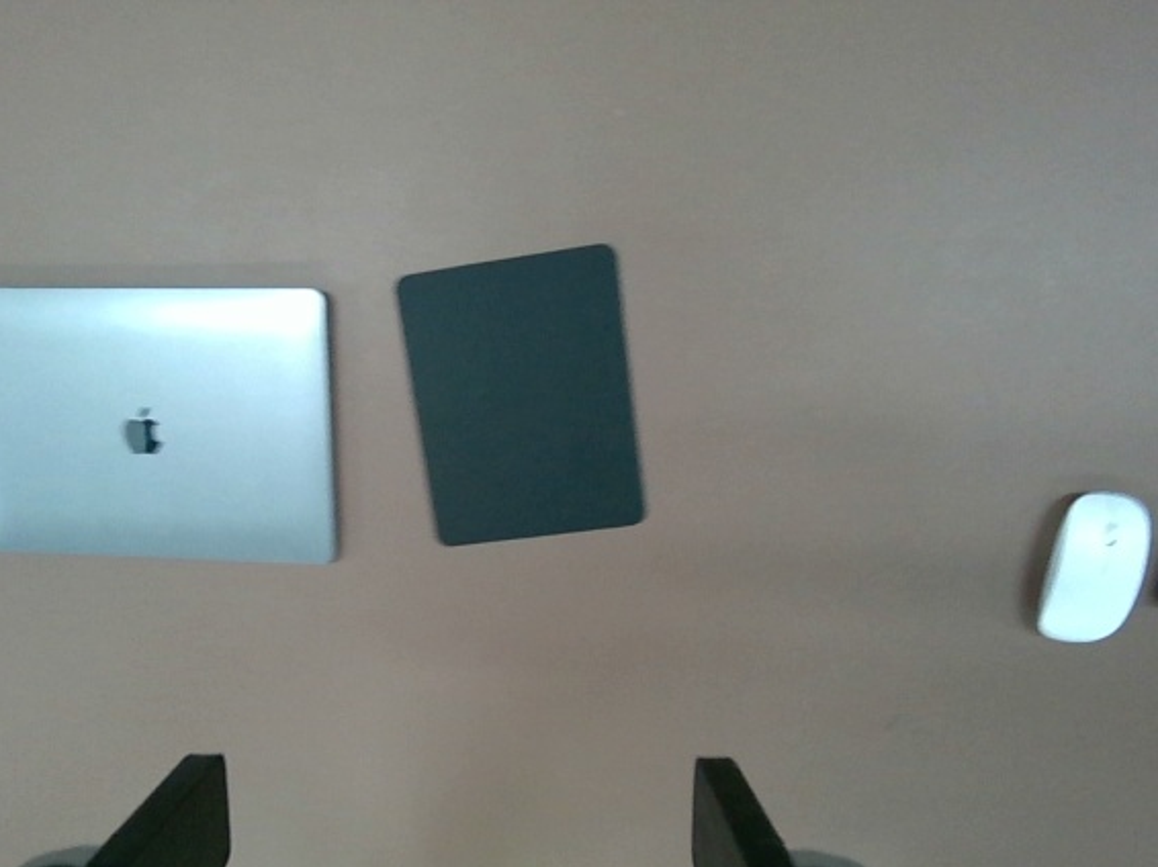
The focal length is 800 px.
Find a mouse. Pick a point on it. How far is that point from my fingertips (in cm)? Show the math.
Where the fingertips would meet: at (460, 799), depth ≈ 16.4 cm
Mouse: at (1093, 565), depth ≈ 56.5 cm
Ahead = object depth - fingertip depth = 56.5 - 16.4 = 40.1 cm
Right of the fingertips ≈ 43.0 cm
Down from the fingertips ≈ -1.5 cm
Straight-line distance = √(ahead² + right² + down²) = √(40.1² + 43.0² + (-1.5)²) = 58.8 cm
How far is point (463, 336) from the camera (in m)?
0.589
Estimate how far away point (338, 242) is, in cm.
58.2
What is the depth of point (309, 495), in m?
0.618
